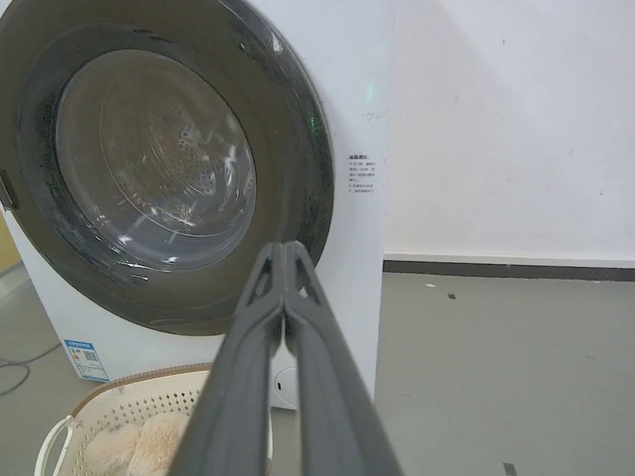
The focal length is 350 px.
The straight-line distance between the door @ 293,123 and pixel 585,438 is 71 cm.
The distance between the lens and pixel 415,195 is 94 cm.
The picture puts pixel 486,50 at a depth of 77 cm.
From where the picture was taken, pixel 47,255 is about 49 cm away.
Pixel 415,195 and pixel 228,118 sit about 63 cm from each other.
Comparing the door @ 293,123 with pixel 587,100, the nearer to the camera is the door @ 293,123.
Measured from the camera, pixel 228,118 is 43 cm away.
